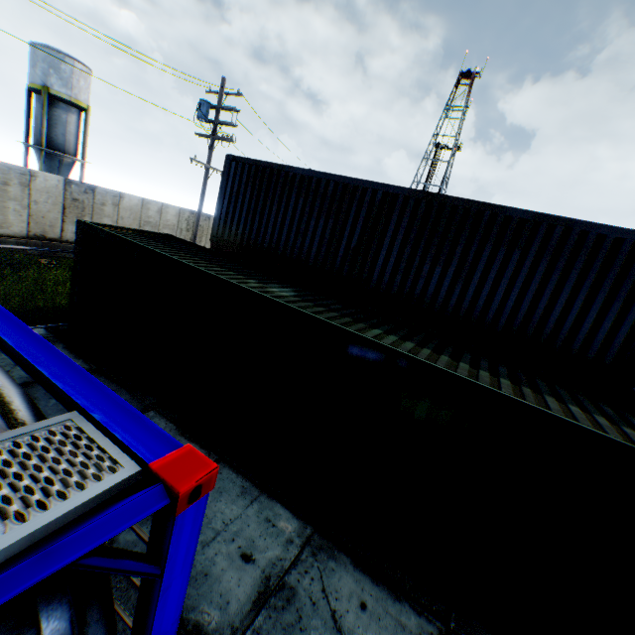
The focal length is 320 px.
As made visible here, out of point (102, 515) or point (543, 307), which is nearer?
point (102, 515)

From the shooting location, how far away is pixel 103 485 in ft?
4.33

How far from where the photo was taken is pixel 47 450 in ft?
4.63

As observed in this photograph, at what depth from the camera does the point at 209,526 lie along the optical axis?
14.6ft

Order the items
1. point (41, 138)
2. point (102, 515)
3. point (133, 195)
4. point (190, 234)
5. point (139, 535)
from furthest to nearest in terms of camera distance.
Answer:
point (41, 138) → point (190, 234) → point (133, 195) → point (139, 535) → point (102, 515)

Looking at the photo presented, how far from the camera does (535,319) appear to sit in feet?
23.5

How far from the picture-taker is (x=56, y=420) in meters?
1.58

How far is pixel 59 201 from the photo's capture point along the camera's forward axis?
568 inches

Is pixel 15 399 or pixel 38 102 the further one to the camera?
pixel 38 102

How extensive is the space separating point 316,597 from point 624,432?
4453 mm

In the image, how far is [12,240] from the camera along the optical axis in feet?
44.3

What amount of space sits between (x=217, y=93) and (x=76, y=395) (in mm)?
17320

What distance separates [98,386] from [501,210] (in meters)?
8.22

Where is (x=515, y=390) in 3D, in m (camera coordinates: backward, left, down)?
(-4.59, -2.86, 1.06)

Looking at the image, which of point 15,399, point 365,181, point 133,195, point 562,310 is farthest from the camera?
point 133,195

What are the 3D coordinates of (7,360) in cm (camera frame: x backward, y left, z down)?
(-668, 652, 91)

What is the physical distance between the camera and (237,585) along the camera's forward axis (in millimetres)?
3828

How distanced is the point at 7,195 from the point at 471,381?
18.0 meters

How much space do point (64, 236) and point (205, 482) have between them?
60.4 feet

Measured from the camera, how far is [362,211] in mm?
8805

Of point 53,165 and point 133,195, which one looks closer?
point 133,195

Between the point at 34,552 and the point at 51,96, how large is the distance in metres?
38.0

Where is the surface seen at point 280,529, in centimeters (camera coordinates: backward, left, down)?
(-470, 55, 313)
